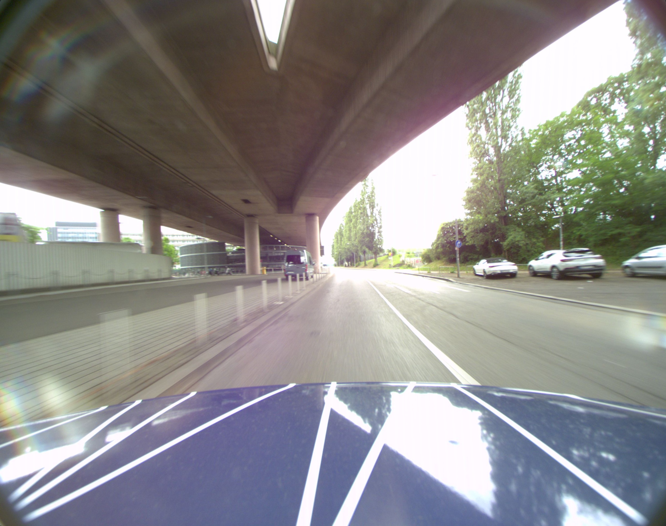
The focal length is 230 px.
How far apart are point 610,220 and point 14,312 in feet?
121

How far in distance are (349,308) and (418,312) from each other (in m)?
2.42

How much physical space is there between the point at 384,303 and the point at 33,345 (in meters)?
9.30

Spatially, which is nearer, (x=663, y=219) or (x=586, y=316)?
(x=586, y=316)

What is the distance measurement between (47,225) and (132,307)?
183ft

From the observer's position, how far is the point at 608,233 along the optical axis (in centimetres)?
1643

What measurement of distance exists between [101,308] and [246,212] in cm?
2754

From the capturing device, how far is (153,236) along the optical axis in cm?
2807

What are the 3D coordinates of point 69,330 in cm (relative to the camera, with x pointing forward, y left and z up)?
(550, 623, -153)

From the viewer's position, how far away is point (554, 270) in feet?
42.6

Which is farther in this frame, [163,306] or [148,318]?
[163,306]

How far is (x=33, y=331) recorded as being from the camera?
543 centimetres

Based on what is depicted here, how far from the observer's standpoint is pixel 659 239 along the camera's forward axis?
1733cm

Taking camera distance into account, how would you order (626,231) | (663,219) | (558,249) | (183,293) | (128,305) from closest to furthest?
(128,305)
(183,293)
(626,231)
(663,219)
(558,249)

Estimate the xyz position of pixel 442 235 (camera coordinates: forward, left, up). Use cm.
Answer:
(3029, -1398, 389)

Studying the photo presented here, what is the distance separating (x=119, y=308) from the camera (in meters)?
8.07

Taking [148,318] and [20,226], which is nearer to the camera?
[148,318]

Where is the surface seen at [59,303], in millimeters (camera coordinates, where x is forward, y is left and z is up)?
(8776, 10304, -1426)

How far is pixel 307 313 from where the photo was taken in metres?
7.89

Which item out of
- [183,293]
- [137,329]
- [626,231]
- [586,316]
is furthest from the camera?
[626,231]

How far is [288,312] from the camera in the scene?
25.7ft

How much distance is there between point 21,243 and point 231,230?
3799cm

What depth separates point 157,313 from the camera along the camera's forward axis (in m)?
7.40
